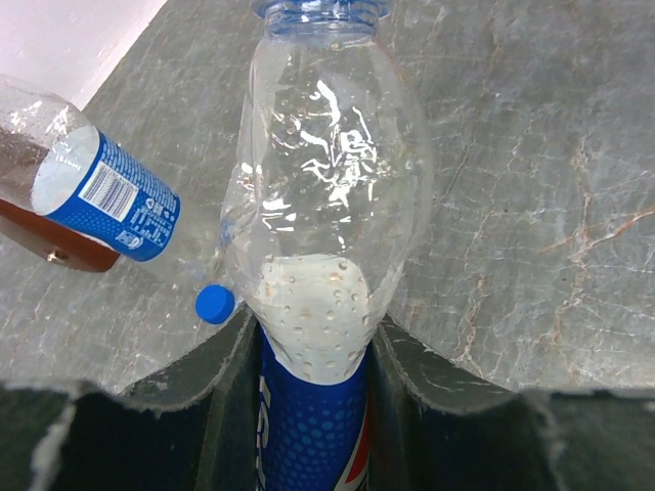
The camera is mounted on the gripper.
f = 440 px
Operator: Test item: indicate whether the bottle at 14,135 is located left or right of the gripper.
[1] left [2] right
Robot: [1] left
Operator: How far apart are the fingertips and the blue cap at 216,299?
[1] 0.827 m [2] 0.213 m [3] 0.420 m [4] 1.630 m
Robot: [2] 0.213 m
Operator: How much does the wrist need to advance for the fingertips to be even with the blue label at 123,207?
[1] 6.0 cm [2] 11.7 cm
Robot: [2] 11.7 cm
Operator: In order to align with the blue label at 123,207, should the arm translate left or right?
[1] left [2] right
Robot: [1] left
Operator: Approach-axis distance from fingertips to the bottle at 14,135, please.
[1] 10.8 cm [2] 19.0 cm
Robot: [1] 10.8 cm
